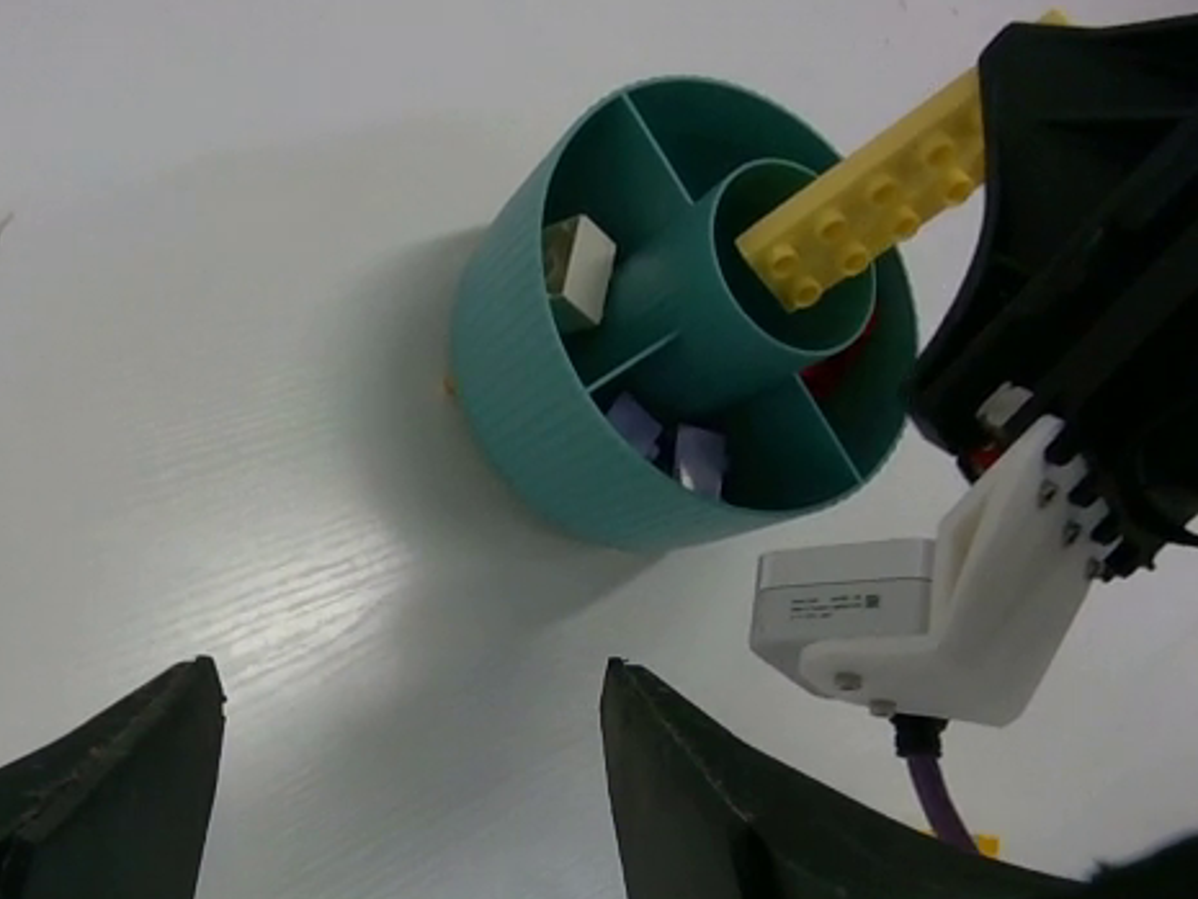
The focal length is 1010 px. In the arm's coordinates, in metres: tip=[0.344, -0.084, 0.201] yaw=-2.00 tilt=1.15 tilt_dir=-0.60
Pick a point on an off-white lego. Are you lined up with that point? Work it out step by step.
Off-white lego: at (586, 261)
Spot straight below the gripper: (225, 762)
Offset right in the picture ≈ 0.100 m
Offset up in the picture ≈ 0.157 m
Picture right, in the arm's axes = (cos(yaw), sin(yaw)) = (cos(-2.00), sin(-2.00)) = (-0.416, -0.909)
Picture up, in the arm's axes = (-sin(yaw), cos(yaw)) = (0.909, -0.416)
Move = offset right * picture right + offset up * picture up = 0.100 * (-0.416, -0.909) + 0.157 * (0.909, -0.416) = (0.101, -0.156) m
New position = tip + move = (0.344, -0.084) + (0.101, -0.156) = (0.445, -0.240) m
Distance to move = sqrt(0.101^2 + (-0.156)^2) = 0.186 m
Lined up (within 0.02 m)? 0.186 >= 0.02, so no
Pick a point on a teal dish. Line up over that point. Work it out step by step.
Teal dish: at (534, 382)
Spot straight below the gripper: (225, 762)
Offset right in the picture ≈ 0.079 m
Offset up in the picture ≈ 0.111 m
Picture right, in the arm's axes = (cos(yaw), sin(yaw)) = (cos(-2.00), sin(-2.00)) = (-0.416, -0.909)
Picture up, in the arm's axes = (-sin(yaw), cos(yaw)) = (0.909, -0.416)
Move = offset right * picture right + offset up * picture up = 0.079 * (-0.416, -0.909) + 0.111 * (0.909, -0.416) = (0.068, -0.118) m
New position = tip + move = (0.344, -0.084) + (0.068, -0.118) = (0.412, -0.202) m
Distance to move = sqrt(0.068^2 + (-0.118)^2) = 0.136 m
Lined up before moving (within 0.02 m)? 0.136 >= 0.02, so no
